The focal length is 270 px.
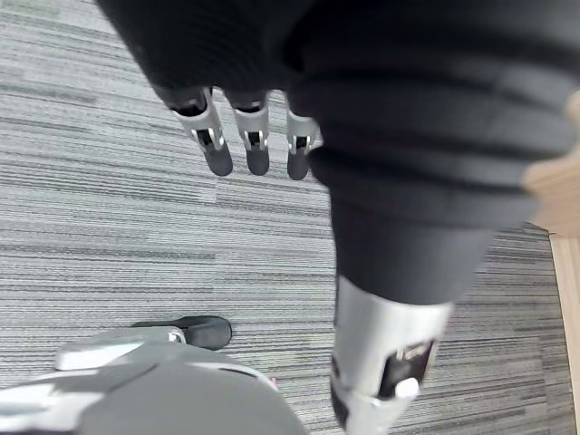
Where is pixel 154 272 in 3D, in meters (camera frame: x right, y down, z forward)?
(-0.293, 0.097, 0.560)

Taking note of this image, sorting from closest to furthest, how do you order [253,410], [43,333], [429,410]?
1. [253,410]
2. [43,333]
3. [429,410]

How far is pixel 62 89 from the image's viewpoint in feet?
1.851

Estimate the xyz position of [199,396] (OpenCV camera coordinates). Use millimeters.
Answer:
(-56, 99, 157)

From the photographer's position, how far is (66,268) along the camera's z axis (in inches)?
20.33

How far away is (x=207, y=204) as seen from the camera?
0.614 metres

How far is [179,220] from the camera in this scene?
592 millimetres

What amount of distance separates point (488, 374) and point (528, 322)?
0.231 metres

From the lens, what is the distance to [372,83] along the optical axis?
4.2 centimetres

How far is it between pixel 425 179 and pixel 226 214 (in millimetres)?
608

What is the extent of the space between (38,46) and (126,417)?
0.790m

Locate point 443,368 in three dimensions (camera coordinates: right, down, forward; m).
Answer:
(0.391, 0.384, 0.730)

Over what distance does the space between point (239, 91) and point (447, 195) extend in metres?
0.050

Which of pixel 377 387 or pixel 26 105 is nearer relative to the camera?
pixel 377 387

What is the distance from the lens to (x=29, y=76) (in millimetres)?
549

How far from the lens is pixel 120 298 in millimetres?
536

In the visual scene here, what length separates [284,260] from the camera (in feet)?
2.123

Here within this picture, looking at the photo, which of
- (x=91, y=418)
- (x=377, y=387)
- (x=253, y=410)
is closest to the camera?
(x=377, y=387)

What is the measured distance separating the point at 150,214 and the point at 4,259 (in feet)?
0.842

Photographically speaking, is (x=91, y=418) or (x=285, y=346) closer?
(x=91, y=418)

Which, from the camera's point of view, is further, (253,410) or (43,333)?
(43,333)

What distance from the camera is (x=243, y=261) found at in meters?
0.618

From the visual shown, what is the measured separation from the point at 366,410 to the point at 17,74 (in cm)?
83.3
